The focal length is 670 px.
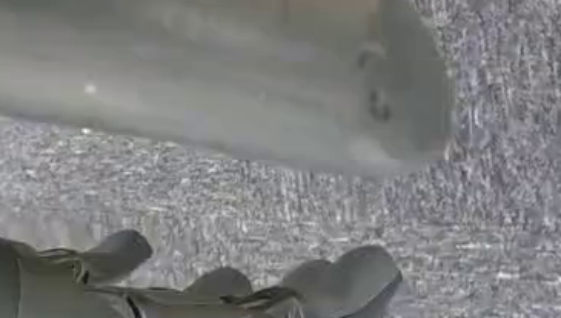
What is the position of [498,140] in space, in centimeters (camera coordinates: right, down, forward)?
(18.9, -1.7, 60.3)

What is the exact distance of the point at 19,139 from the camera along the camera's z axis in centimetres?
93.2

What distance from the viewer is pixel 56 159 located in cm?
90.2

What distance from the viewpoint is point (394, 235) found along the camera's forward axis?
67.6cm

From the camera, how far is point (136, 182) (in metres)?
0.834

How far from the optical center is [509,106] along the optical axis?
591 mm

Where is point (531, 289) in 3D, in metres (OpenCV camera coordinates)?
(0.221, 0.115, 0.622)

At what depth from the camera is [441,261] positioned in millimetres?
657

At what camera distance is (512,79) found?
1.916 feet

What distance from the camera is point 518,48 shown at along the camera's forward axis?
22.64 inches

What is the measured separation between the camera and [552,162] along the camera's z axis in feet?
1.922

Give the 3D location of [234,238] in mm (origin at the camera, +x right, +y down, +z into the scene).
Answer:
(-55, 92, 777)
